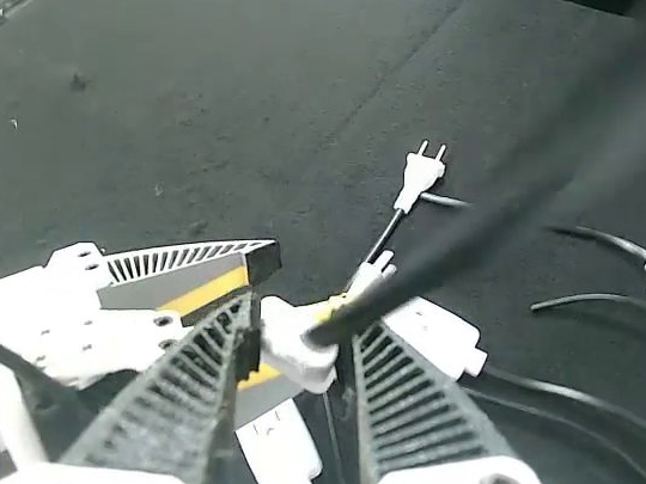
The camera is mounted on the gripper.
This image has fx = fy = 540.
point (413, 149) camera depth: 0.345m.
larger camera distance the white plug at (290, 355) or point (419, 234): Point (419, 234).
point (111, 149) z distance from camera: 0.392m.
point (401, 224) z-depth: 0.322m.
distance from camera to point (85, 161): 0.392m.
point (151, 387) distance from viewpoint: 0.097m.
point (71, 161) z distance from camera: 0.395m.
